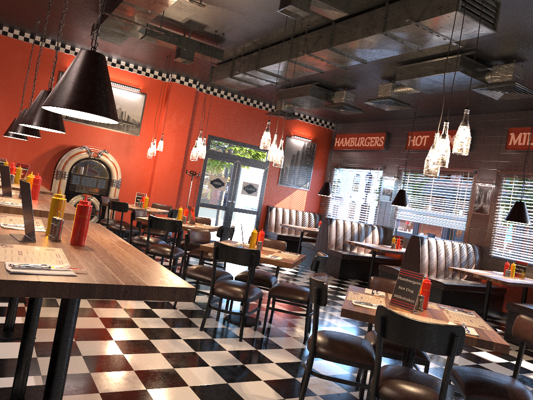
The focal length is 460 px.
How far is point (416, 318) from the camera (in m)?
2.877
